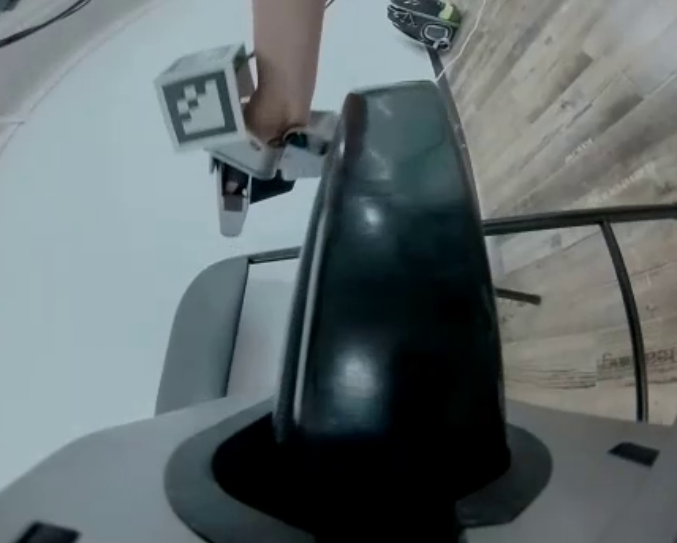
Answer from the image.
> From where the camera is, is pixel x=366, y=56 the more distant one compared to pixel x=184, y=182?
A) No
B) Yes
B) Yes
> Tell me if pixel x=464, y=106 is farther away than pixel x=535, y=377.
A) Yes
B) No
A) Yes
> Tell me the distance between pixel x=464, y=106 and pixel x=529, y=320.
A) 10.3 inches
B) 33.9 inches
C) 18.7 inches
B) 33.9 inches
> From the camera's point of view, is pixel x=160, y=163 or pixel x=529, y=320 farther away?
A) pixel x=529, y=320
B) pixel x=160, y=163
B) pixel x=160, y=163
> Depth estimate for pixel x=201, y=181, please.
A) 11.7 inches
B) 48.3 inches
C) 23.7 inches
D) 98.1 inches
C) 23.7 inches
